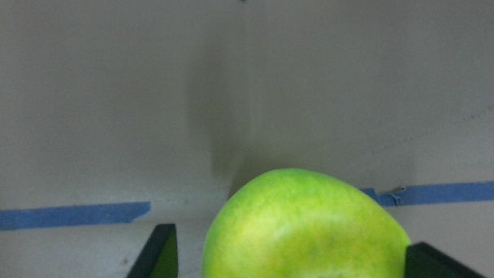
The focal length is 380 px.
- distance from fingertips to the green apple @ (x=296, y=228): 1 in
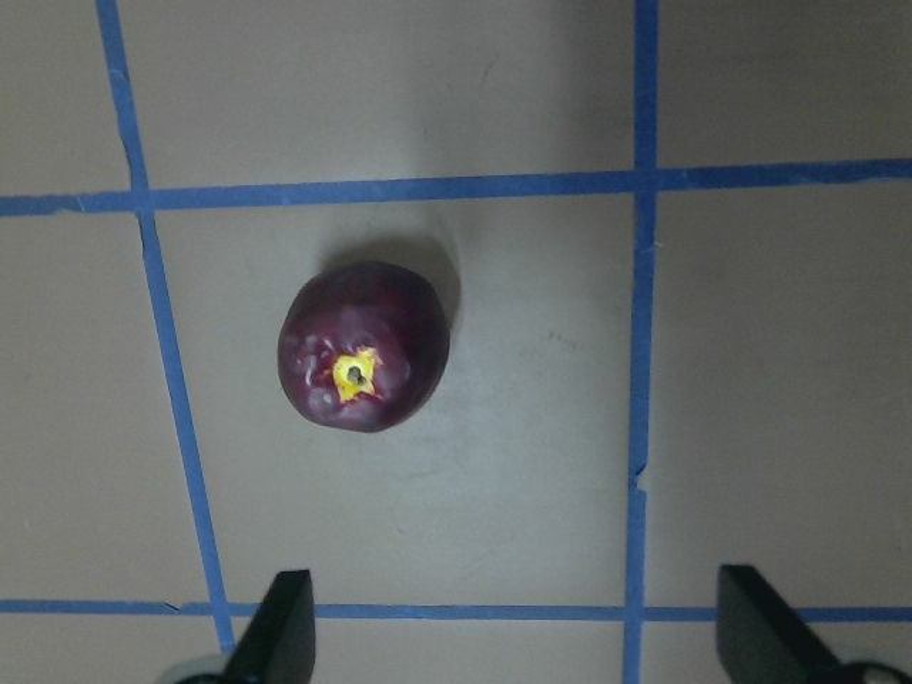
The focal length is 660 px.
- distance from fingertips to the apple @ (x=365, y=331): 5 in
